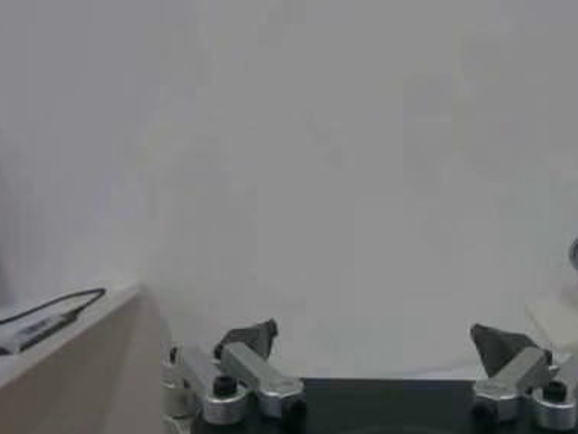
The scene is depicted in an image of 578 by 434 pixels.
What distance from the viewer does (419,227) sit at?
2.149 ft

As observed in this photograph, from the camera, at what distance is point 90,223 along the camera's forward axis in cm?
74.4

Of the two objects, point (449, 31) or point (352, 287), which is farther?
point (352, 287)

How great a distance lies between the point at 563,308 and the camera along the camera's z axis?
32.4cm

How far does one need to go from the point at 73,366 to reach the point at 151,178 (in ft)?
1.011

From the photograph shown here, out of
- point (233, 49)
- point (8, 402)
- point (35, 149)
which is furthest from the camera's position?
point (8, 402)

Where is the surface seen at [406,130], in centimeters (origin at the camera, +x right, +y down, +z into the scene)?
(15.5, -11.3, 63.9)

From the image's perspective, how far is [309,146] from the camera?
0.667 meters

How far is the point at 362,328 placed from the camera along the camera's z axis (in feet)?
2.269

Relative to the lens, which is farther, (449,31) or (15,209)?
(15,209)

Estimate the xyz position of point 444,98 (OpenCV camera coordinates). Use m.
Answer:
(0.202, -0.153, 0.624)

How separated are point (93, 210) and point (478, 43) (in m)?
0.568

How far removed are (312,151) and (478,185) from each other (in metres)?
0.224

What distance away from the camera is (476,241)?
64.3 centimetres

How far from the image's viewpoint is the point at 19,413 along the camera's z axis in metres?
0.819

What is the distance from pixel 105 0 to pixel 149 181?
9.62 inches

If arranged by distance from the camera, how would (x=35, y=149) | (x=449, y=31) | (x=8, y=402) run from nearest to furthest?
1. (x=449, y=31)
2. (x=35, y=149)
3. (x=8, y=402)

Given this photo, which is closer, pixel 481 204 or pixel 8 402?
pixel 481 204

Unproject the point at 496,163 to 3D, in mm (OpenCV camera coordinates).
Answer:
(271, -70, 623)

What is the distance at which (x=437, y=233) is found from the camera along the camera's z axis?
2.137 feet

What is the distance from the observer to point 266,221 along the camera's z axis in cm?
69.4

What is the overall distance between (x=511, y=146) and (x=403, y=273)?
22.0 cm

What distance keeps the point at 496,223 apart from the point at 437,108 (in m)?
0.170
